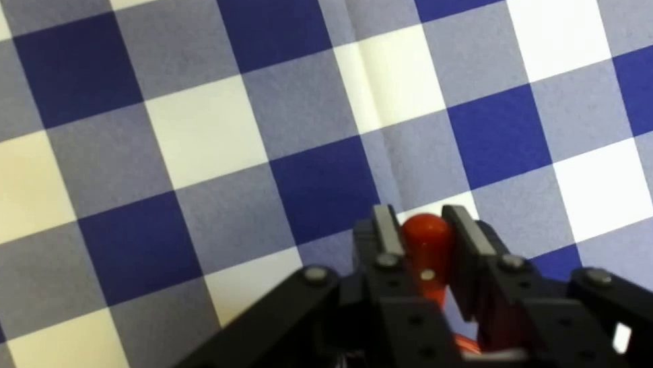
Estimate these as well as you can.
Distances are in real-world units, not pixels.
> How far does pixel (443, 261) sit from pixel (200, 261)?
11.6 centimeters or so.
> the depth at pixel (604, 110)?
24.8 centimeters.
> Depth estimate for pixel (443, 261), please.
About 15.6 centimeters.
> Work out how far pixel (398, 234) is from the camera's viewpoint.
The camera is 14.6 centimeters from pixel (398, 234).
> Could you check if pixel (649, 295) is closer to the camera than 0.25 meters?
Yes.
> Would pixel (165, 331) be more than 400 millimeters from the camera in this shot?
No.
